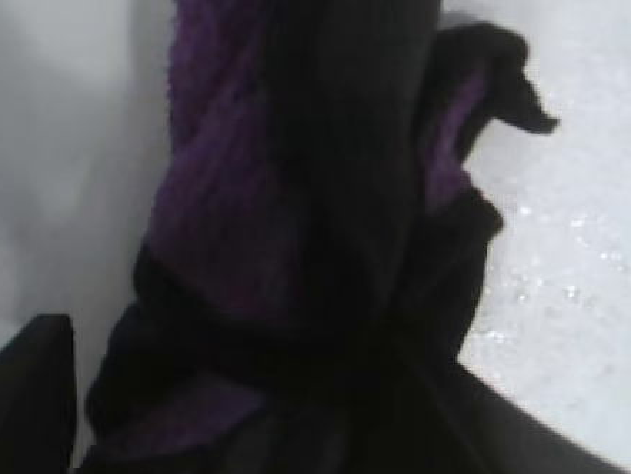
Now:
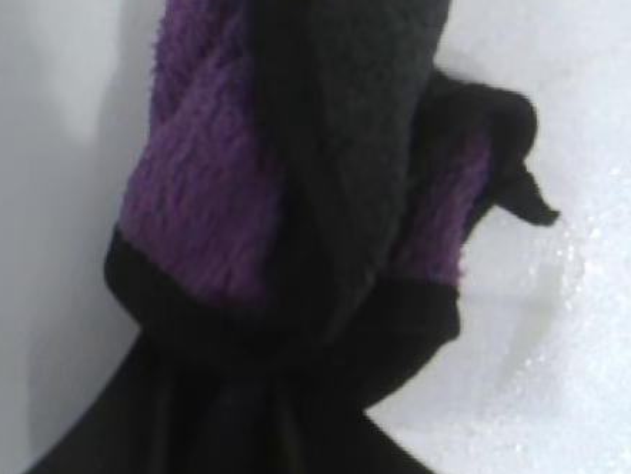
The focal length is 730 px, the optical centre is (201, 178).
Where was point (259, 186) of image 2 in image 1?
moved
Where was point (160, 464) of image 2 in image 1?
on the gripper
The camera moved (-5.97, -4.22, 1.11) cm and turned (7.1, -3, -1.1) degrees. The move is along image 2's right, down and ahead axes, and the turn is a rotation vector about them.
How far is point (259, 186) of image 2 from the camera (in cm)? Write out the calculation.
Same point in image 1: it moved, so can't triangulate
Depth by eye ≈ 9.5 cm
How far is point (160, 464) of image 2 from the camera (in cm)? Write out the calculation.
Same point in image 1: it moves with the camera, so can't triangulate
Depth by eye ≈ 7.7 cm
